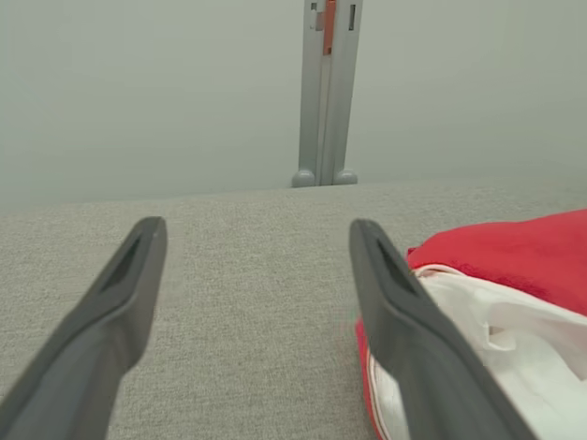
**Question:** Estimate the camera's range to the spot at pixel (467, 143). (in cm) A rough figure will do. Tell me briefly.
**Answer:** The distance between the lens and the spot at pixel (467, 143) is 79 centimetres.

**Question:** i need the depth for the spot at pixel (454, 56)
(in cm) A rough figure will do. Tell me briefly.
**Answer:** From the lens, the spot at pixel (454, 56) is about 71 centimetres away.

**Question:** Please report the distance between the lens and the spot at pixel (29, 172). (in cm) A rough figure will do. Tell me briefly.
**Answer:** Measured from the camera, the spot at pixel (29, 172) is 67 centimetres away.

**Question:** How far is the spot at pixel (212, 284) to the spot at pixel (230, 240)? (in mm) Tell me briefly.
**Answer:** From the spot at pixel (212, 284) to the spot at pixel (230, 240) it is 56 millimetres.

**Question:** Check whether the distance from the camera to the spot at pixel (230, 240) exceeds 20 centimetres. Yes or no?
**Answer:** yes

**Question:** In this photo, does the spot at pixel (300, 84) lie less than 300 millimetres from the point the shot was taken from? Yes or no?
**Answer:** no

